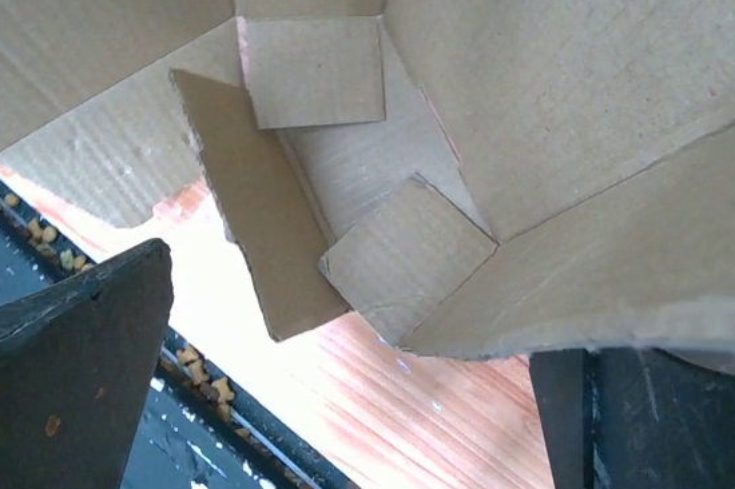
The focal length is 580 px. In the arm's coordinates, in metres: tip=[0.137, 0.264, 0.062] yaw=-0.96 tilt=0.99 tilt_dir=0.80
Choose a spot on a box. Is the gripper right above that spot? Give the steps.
Box: at (388, 87)
Spot straight below the gripper: (376, 250)
Gap right in the picture: about 0.003 m
Gap up in the picture: about 0.054 m
Picture right, in the arm's axes = (cos(yaw), sin(yaw)) = (cos(-0.96), sin(-0.96)) = (0.574, -0.819)
Picture up, in the arm's axes = (-sin(yaw), cos(yaw)) = (0.819, 0.574)
Move = gap right * picture right + gap up * picture up = 0.003 * (0.574, -0.819) + 0.054 * (0.819, 0.574) = (0.046, 0.029) m
New position = tip + move = (0.137, 0.264) + (0.046, 0.029) = (0.183, 0.293) m
Length of the move = sqrt(0.046^2 + 0.029^2) = 0.054 m
Lined up (within 0.02 m)? 0.054 >= 0.02, so no
